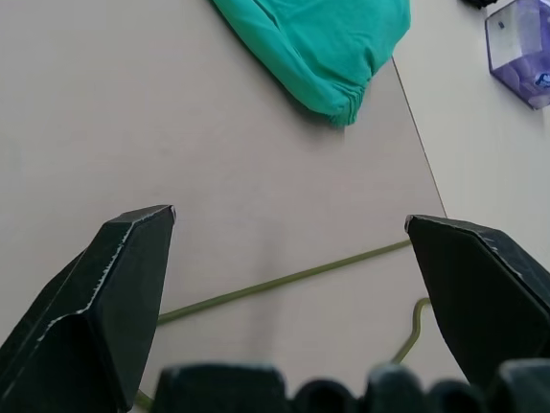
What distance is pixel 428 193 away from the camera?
32.0cm

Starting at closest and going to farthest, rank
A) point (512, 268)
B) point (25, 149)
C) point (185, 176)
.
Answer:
point (512, 268) → point (25, 149) → point (185, 176)

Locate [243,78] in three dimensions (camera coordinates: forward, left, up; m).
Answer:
(0.231, 0.019, 0.079)

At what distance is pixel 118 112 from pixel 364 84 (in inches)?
6.21

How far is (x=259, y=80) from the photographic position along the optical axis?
23.8 centimetres

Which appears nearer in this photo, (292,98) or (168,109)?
(168,109)

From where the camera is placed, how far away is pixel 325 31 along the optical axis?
242 mm

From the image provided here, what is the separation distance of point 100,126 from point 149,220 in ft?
0.36

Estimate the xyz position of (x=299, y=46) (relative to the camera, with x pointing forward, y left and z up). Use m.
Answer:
(0.241, -0.016, 0.103)

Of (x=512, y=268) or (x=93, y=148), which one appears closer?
(x=512, y=268)

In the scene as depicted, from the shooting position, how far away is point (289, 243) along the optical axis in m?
0.22

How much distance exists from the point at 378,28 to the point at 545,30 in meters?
0.32

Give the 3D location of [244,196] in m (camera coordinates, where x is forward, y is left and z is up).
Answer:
(0.209, 0.017, 0.006)

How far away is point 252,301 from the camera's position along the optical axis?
0.20 meters

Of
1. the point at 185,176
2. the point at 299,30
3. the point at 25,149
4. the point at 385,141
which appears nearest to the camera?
the point at 25,149

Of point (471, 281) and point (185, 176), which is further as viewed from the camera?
point (185, 176)

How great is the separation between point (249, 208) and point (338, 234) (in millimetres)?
67

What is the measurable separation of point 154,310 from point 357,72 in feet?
0.69

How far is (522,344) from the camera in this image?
0.206ft

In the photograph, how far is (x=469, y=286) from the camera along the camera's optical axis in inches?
2.96

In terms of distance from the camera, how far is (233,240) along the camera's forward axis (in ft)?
0.65

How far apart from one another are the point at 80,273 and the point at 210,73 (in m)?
0.18

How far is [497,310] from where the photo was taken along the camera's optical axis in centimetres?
6.8
